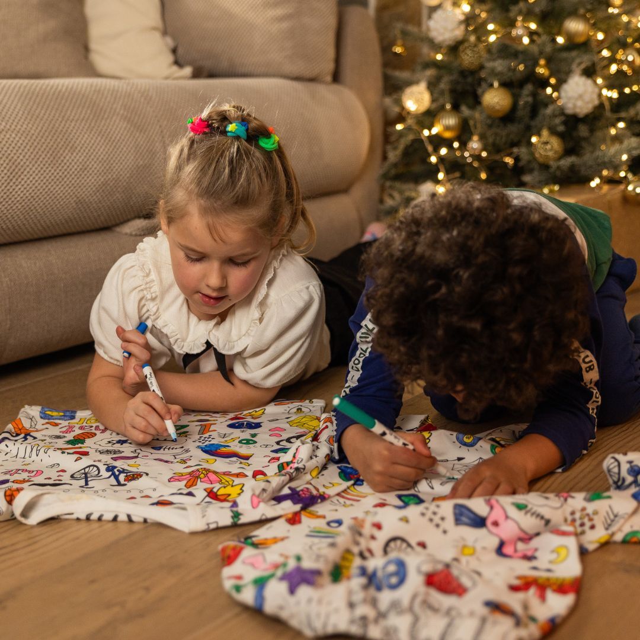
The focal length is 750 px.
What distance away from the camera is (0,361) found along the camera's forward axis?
4.13ft

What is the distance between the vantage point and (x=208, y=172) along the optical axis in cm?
98

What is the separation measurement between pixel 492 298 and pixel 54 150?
2.91 ft

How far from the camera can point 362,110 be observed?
1.97 metres

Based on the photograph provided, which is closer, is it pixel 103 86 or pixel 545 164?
pixel 103 86

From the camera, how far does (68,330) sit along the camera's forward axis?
1315 millimetres

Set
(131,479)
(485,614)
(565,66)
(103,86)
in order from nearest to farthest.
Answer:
(485,614) → (131,479) → (103,86) → (565,66)

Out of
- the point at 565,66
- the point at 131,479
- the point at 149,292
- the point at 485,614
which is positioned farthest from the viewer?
the point at 565,66

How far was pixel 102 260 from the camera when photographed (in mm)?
1344

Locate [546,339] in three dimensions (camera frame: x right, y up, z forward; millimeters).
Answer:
(207, -18, 685)

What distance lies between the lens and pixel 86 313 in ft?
4.37

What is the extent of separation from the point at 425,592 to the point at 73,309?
0.92 metres

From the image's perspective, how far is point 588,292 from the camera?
81cm

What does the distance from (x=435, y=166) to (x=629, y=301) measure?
2.12 feet

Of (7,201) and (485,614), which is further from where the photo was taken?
(7,201)

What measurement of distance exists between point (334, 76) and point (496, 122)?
0.48m

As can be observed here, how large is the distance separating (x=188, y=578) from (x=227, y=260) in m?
0.44

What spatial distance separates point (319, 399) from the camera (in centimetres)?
116

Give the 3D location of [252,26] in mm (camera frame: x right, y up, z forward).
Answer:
(-162, 708, 1804)

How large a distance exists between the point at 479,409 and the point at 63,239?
879 millimetres

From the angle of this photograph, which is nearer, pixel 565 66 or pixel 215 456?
pixel 215 456

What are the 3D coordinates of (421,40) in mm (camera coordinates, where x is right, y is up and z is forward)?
(261, 719, 1917)

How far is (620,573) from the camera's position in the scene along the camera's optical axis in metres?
0.68
